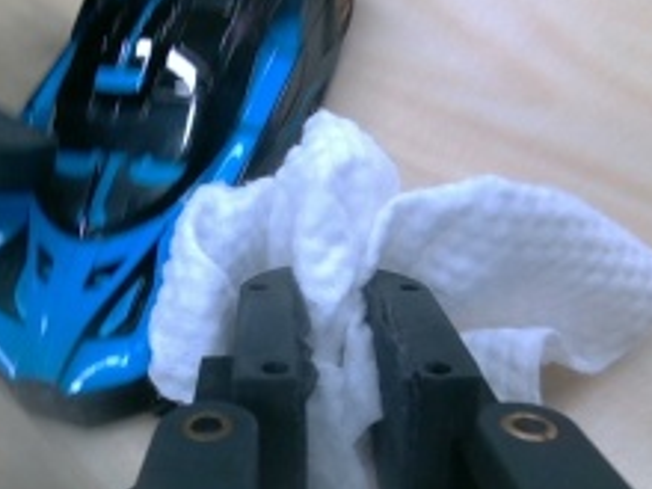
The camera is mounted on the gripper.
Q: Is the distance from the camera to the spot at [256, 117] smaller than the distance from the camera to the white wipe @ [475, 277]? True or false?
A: false
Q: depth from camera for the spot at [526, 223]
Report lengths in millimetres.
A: ~89 millimetres
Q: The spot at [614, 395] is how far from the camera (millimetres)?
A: ~120 millimetres
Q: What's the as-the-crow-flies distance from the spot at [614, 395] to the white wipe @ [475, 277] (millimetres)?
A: ~48 millimetres
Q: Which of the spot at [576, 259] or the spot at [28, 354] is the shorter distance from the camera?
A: the spot at [576, 259]
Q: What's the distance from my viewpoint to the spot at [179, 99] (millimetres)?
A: ~134 millimetres
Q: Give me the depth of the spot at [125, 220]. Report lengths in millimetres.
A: ~126 millimetres
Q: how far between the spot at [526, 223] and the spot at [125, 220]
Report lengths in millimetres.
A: ~76 millimetres
